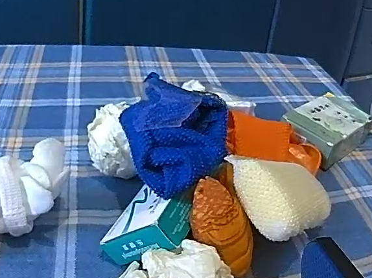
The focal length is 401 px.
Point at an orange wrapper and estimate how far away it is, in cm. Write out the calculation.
Location: (221, 222)
Endpoints: (191, 235), (247, 215)
Span in the image = √((247 - 191)² + (235 - 215)²) = 59 px
Physical span ≈ 3.1 cm
Distance = focal length × physical span / span in the image = 401 × 3.1 / 59 = 21.1 cm
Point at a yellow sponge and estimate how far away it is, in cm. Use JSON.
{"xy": [279, 196], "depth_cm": 19.2}
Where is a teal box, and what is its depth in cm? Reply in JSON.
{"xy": [150, 228], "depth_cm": 19.3}
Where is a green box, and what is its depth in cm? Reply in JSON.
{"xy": [328, 121], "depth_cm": 32.1}
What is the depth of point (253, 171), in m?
0.201
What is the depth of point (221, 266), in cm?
18.0
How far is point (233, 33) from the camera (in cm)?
85.4
